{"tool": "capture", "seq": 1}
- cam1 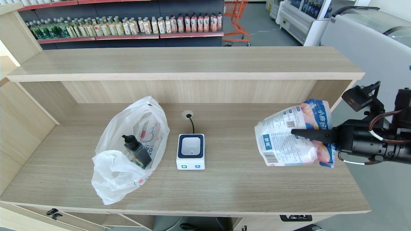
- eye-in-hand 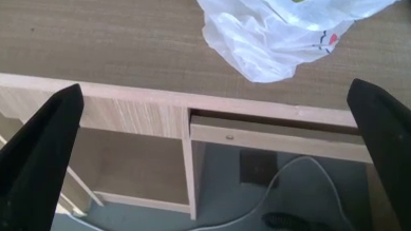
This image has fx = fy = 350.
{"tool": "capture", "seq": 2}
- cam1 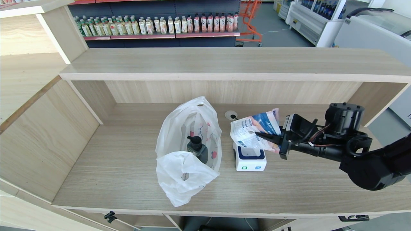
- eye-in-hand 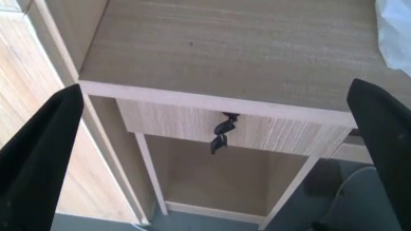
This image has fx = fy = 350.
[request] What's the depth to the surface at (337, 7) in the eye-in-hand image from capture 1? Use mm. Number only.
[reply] 308
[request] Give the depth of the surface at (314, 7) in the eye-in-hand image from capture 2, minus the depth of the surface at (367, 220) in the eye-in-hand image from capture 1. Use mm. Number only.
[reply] -538
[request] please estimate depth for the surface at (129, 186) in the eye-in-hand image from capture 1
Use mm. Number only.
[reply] 895
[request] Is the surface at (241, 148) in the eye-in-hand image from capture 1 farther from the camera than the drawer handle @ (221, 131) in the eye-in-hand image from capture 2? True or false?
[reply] True.
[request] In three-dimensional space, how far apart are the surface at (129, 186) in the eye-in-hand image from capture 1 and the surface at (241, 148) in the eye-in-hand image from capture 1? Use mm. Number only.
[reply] 367
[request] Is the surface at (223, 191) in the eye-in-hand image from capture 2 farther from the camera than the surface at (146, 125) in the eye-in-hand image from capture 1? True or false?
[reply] True.
